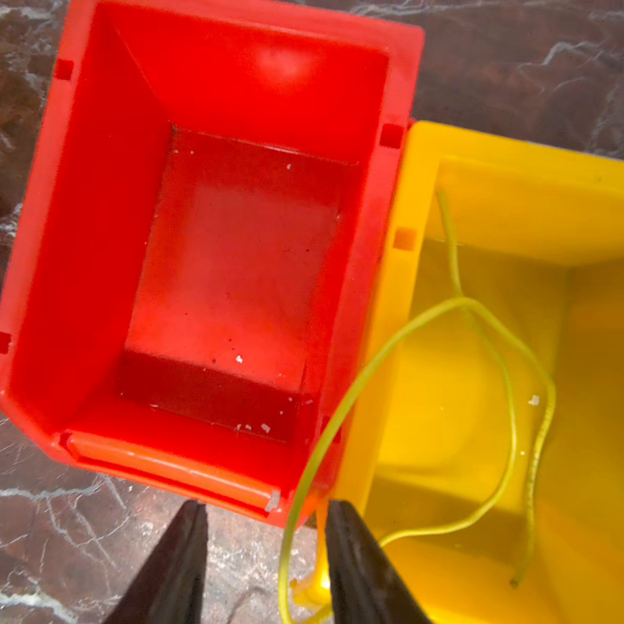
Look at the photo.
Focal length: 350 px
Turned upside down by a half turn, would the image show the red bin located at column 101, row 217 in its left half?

no

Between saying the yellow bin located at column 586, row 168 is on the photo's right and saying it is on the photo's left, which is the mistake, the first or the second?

the second

